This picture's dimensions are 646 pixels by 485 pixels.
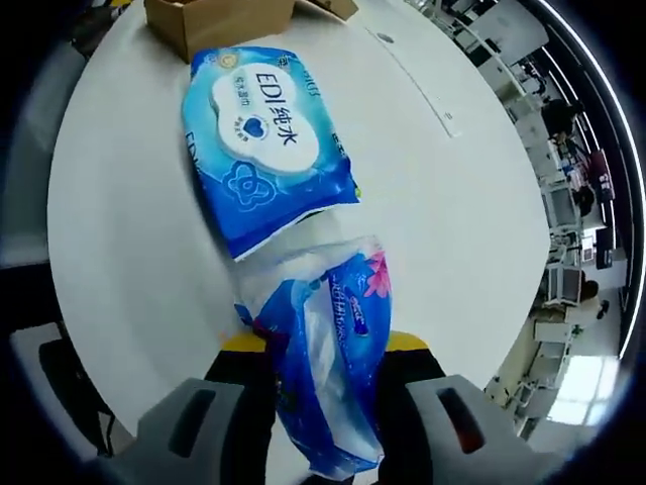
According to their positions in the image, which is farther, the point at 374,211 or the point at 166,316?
the point at 374,211

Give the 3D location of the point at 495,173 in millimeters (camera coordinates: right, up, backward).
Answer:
(336, 129, -303)

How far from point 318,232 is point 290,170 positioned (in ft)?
0.20

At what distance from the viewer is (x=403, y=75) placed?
254 millimetres

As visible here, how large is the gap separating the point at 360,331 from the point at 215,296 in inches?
4.78

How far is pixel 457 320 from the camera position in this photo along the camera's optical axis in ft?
0.72

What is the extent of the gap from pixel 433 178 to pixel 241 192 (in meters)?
0.22

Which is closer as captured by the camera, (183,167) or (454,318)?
(183,167)

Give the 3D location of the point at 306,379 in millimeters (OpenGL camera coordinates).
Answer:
(-6, -48, -61)

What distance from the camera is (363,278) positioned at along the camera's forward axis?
84 millimetres

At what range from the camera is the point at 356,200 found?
0.15 metres

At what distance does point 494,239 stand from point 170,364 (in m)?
0.45

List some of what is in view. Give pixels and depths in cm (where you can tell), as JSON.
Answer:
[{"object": "blue-and-white wet-wipe pouch", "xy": [264, 141], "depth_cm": 12.5}, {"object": "box", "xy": [217, 20]}]

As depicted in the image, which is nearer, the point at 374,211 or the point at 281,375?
the point at 281,375

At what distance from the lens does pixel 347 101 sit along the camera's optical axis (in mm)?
206

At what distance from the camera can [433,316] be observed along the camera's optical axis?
0.679ft

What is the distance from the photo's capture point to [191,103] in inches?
4.09

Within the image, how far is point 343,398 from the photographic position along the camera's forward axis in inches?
2.39
